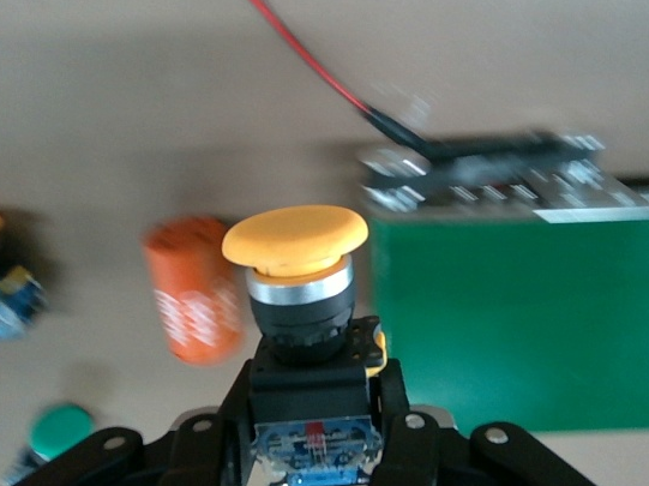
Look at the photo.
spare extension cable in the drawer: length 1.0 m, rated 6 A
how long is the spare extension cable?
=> The spare extension cable is 1.0 m long.
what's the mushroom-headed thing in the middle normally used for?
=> It's a push button, normally pressed by hand to switch or signal something in a machine or circuit.
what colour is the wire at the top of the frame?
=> The wire is red.
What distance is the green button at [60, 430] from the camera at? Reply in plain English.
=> Around 13.1 inches.
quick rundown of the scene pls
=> A yellow mushroom-head push button is in the middle, at the black gripper fingers. Behind it are an orange cylinder with white lettering and a big green block with metal parts on top and a wire running to it. The surface is pale, a couple of smaller items sit at the left edge, and the background is blurry.
